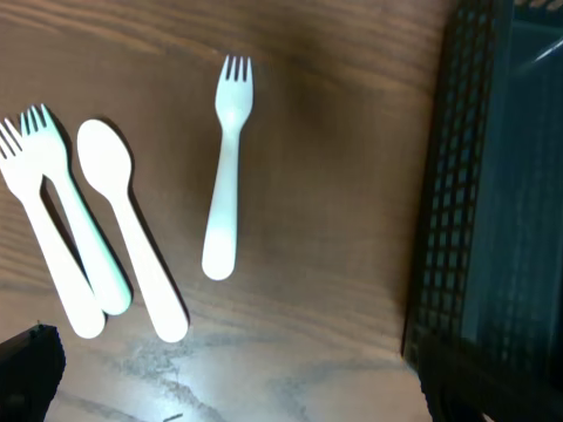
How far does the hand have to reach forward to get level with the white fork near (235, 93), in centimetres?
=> 20.5 cm or so.
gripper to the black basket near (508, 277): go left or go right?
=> Looks like right.
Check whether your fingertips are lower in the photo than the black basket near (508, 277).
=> Yes.
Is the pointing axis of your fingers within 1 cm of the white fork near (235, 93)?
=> no
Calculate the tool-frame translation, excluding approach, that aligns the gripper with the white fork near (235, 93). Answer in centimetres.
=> To line the gripper up with the white fork near (235, 93) in its own frame, it should move 0.1 cm to the right and 3.0 cm up.
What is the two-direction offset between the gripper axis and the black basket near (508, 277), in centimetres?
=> It's 19.1 cm to the right and 8.4 cm down in the gripper's frame.
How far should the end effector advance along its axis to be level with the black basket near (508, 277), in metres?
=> 0.146 m ahead.
